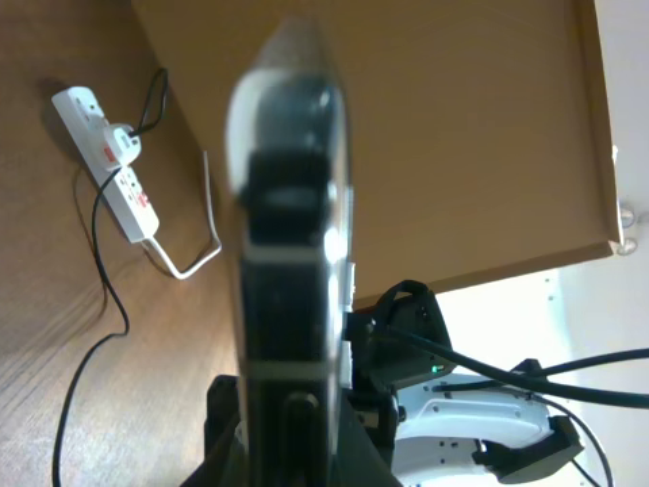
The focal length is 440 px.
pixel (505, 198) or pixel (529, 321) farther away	pixel (529, 321)
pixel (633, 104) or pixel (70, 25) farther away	pixel (633, 104)
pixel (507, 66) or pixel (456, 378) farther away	pixel (507, 66)
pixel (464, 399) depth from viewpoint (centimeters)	39.7
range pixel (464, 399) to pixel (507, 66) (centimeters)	67.2
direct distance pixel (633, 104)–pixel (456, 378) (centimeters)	266.2
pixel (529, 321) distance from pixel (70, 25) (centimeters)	303.2
